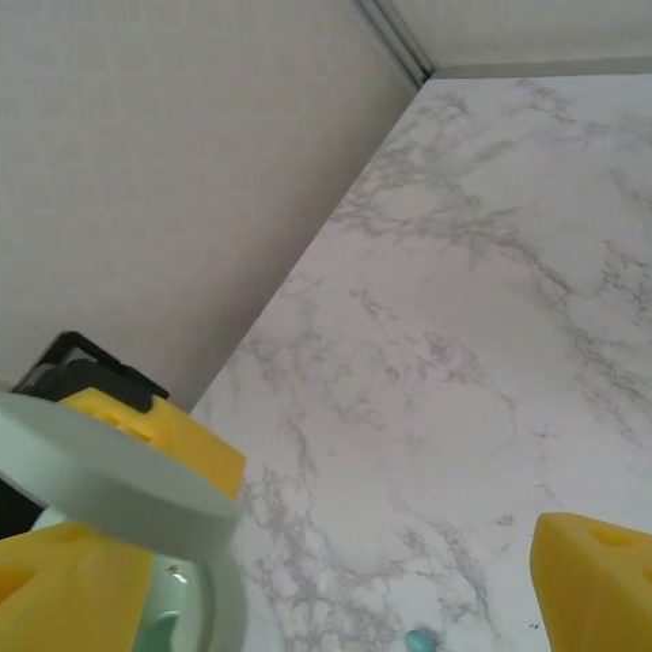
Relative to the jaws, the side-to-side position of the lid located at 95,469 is 3.7 centimetres to the left.
